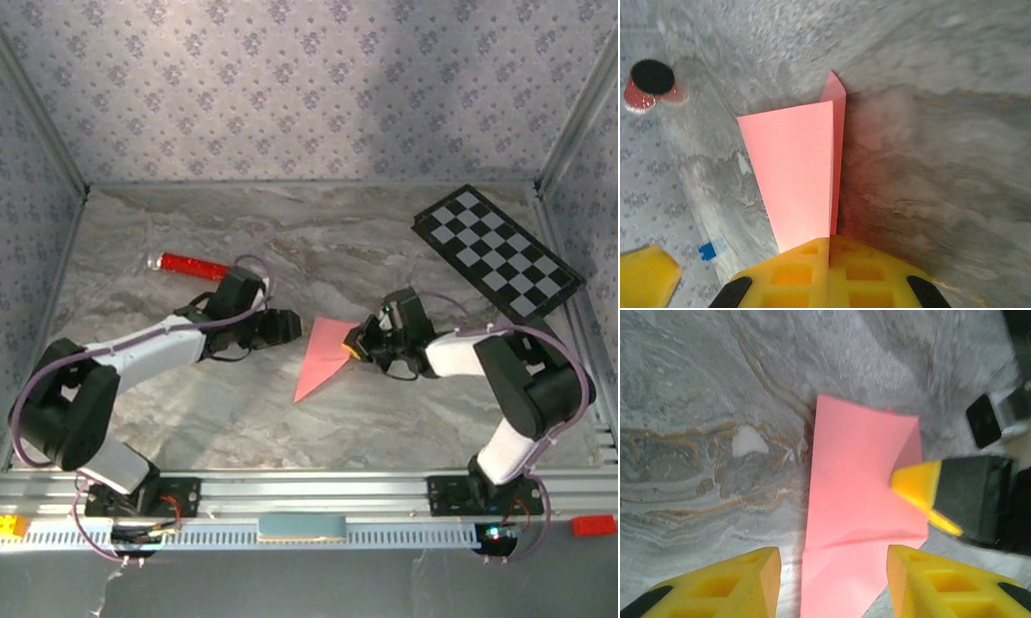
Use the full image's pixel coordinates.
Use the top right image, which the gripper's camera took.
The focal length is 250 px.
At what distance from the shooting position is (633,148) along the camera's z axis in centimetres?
60.8

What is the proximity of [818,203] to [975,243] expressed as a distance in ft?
0.207

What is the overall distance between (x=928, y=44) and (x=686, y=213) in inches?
28.80

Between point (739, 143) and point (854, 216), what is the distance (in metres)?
0.110

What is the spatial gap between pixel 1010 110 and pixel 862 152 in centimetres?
4.3

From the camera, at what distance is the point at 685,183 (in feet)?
1.688

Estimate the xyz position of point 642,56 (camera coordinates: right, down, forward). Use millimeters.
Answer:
(-313, -166, 421)

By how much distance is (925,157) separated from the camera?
0.212ft

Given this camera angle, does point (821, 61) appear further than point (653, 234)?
No

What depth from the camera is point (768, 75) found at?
113 mm

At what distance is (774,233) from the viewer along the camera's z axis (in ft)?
0.562

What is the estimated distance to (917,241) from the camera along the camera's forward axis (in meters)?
0.076

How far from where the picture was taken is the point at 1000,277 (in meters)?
0.059

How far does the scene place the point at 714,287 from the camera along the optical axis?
0.656 meters

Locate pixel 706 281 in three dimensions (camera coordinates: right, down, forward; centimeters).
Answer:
(-31.3, 33.2, 64.8)

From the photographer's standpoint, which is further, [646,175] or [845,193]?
[646,175]

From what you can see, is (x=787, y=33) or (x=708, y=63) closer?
(x=787, y=33)
